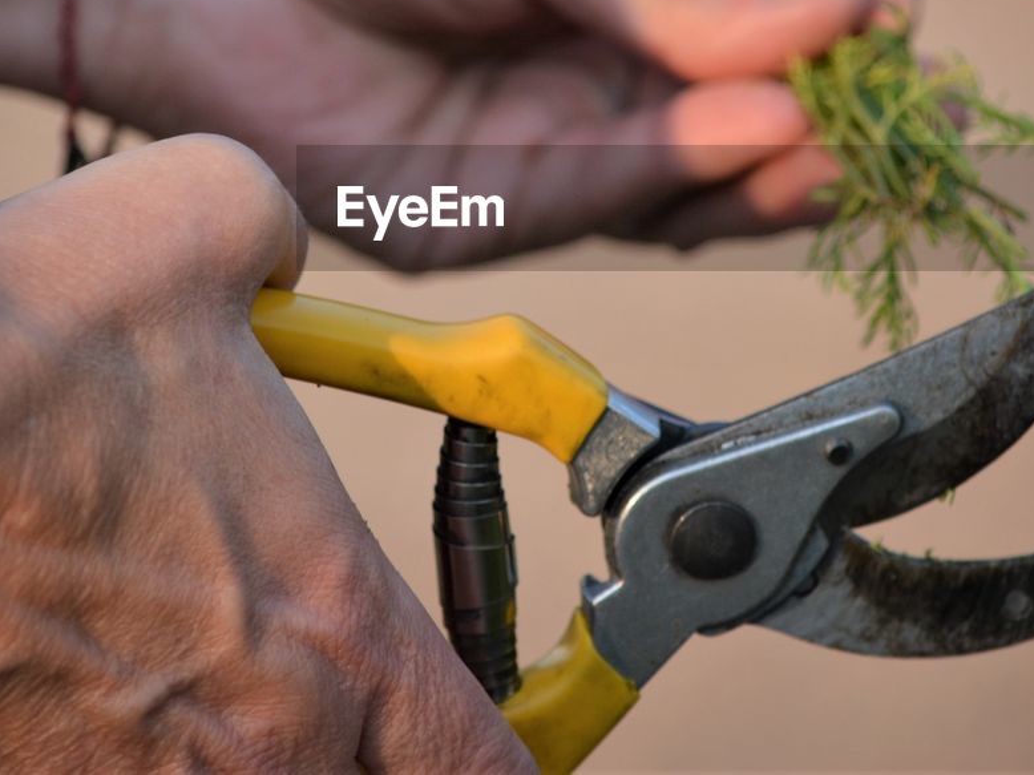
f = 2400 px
(1) Compute the depth of the yellow plastic handle @ (437, 366) in camera coordinates.
[A] 279 millimetres
[B] 476 millimetres
Solution: A
